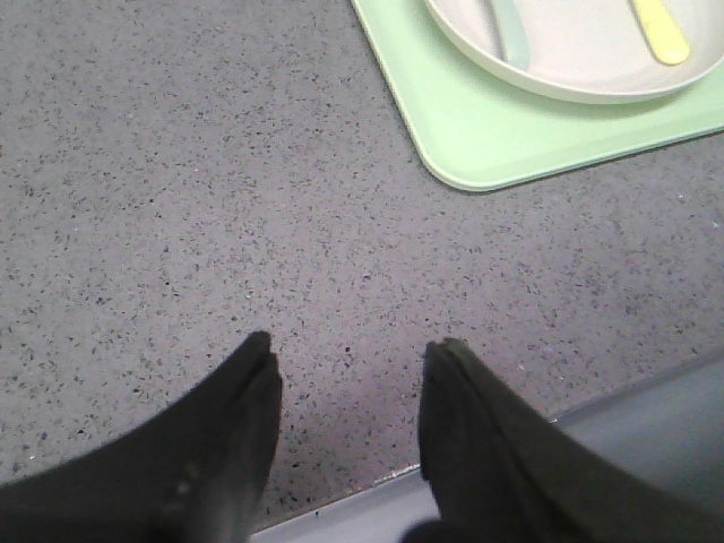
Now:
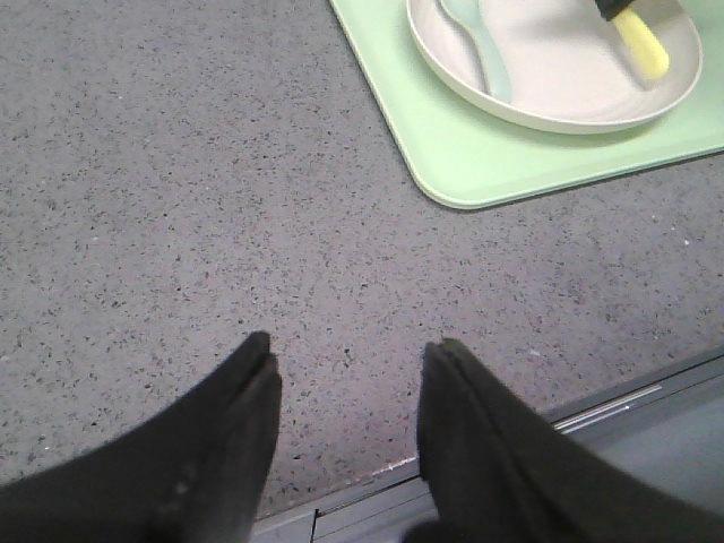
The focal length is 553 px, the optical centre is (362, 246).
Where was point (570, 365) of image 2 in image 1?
[586, 363]
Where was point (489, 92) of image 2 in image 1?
[504, 57]
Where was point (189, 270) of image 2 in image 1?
[178, 263]
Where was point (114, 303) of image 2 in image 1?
[99, 300]
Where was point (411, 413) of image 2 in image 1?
[415, 416]
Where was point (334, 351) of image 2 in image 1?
[334, 350]
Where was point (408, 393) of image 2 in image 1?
[413, 394]
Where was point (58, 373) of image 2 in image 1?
[41, 377]
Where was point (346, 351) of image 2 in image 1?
[347, 349]
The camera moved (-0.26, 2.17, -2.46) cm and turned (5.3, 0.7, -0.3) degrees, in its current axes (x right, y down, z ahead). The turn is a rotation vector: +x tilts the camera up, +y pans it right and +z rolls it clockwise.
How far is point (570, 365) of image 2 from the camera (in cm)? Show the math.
In image 1: (586, 363)
Lens distortion: small
With the camera's turn undone = (586, 363) rotated by (-5.3, -0.7, 0.3) degrees = (583, 418)
Disparity in y = 418 - 365 = 53 px
Pixels from centre = 418 - 246 = 172 px
Depth = (focal length * move down - pixels from centre * move ahead) / disparity = (553 * 2.17 - 172 * (-2.46)) / 53 = (1200.01 - (-423.12)) / 53 = 1623.13 / 53 = 30.6 cm
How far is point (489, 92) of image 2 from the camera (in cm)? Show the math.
In image 1: (504, 57)
Lens distortion: small
With the camera's turn undone = (504, 57) rotated by (-5.3, -0.7, 0.3) degrees = (494, 114)
Disparity in y = 114 - 92 = 22 px
Pixels from centre = 114 - 246 = -132 px
Depth = (focal length * move down - pixels from centre * move ahead) / disparity = (553 * 2.17 - (-132) * (-2.46)) / 22 = (1200.01 - 324.72) / 22 = 875.29 / 22 = 39.8 cm
